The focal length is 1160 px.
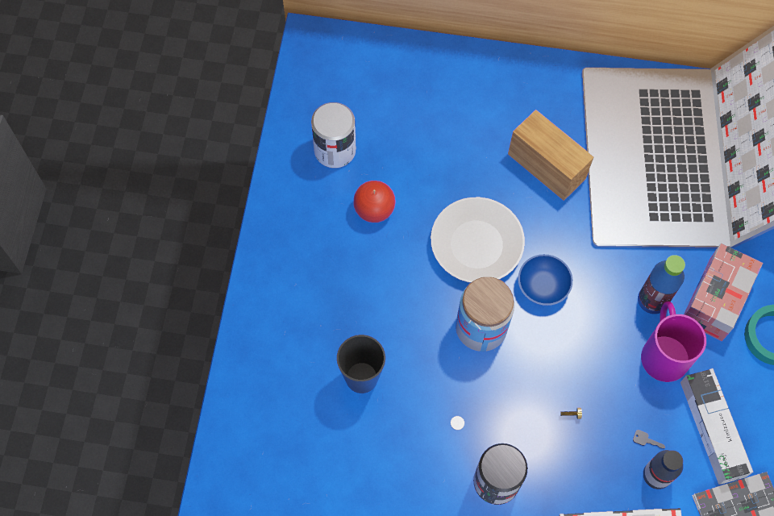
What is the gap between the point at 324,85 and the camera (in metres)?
2.119

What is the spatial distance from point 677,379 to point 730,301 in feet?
0.502

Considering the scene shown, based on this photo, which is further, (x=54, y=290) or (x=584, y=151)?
(x=54, y=290)

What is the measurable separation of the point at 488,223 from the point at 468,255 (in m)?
0.071

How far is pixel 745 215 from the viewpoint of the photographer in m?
1.971

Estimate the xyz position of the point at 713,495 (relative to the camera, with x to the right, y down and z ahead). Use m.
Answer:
(0.513, 0.374, 1.827)

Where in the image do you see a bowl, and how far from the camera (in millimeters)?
(545, 280), 1972 millimeters

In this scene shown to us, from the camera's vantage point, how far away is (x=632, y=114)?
2088 millimetres

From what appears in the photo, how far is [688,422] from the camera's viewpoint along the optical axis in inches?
74.14

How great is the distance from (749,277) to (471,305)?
0.474 m

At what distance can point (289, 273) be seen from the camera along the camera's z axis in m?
1.976

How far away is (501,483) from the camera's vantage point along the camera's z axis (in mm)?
1731

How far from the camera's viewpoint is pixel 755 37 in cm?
205.6

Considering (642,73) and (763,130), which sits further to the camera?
(642,73)

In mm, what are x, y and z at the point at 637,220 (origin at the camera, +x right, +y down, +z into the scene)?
(433, -65, 2007)

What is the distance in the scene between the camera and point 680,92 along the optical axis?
210.6 cm

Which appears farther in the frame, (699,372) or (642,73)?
(642,73)

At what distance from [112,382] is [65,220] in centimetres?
42.3
